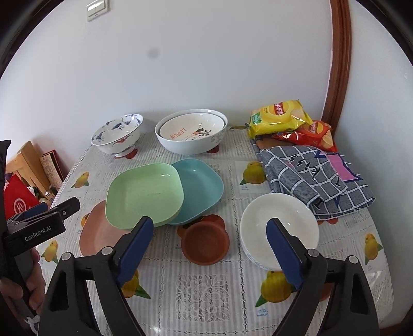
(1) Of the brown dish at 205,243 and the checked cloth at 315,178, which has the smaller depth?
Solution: The brown dish.
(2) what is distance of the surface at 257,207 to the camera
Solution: 0.234 m.
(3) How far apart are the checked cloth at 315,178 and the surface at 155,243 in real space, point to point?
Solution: 0.347 m.
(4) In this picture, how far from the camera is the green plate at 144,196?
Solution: 0.284 m.
